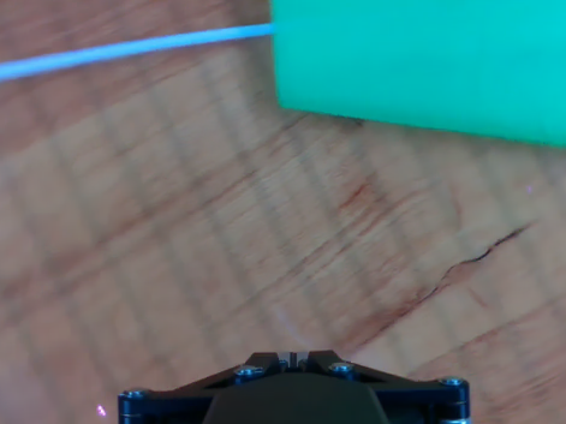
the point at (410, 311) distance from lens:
40.3 centimetres.
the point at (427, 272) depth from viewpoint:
40.3 centimetres.
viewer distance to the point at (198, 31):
40.5 centimetres.
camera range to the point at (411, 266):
40.3 centimetres.
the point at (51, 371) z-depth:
40.3 centimetres.
